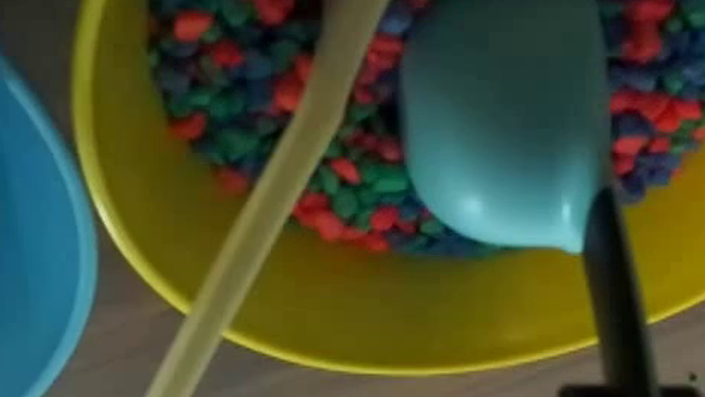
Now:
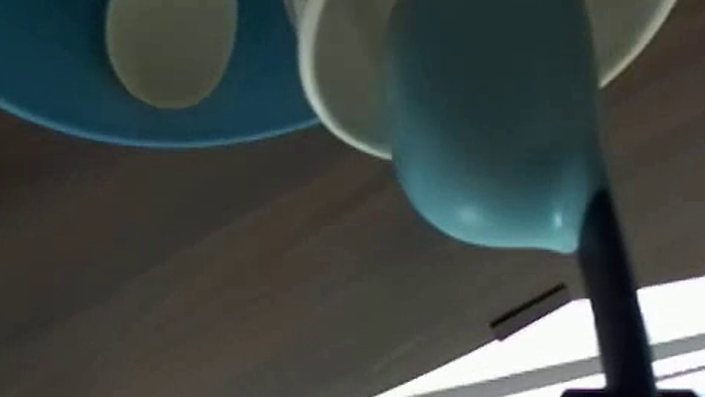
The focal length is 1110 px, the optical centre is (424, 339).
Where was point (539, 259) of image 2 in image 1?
out of view
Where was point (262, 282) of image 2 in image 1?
out of view
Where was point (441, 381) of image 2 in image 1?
out of view
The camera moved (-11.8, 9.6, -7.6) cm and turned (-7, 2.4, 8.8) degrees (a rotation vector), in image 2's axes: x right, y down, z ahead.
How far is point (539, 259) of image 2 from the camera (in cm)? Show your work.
Same point in image 1: out of view, so can't triangulate
Depth by eye ≈ 60.3 cm
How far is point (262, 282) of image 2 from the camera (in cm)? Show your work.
Same point in image 1: out of view, so can't triangulate
Depth by eye ≈ 50.3 cm
